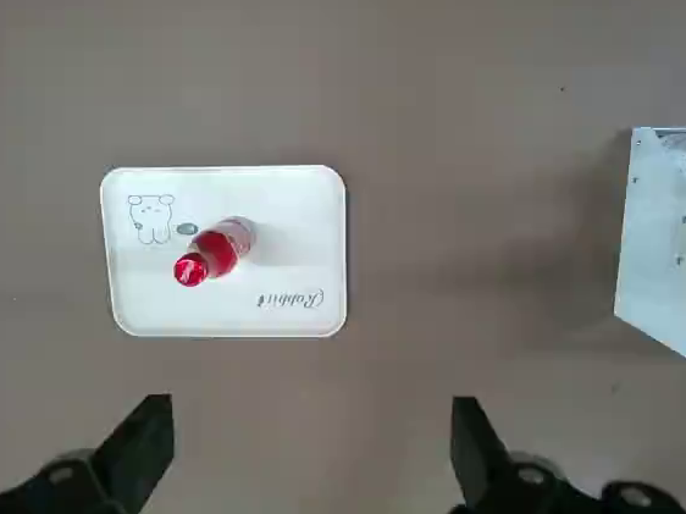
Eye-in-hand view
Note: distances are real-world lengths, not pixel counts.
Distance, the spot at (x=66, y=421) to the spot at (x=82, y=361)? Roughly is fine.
0.10 m.

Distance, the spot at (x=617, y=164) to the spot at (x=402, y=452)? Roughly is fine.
0.47 m.

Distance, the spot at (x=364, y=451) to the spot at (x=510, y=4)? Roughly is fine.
0.60 m.

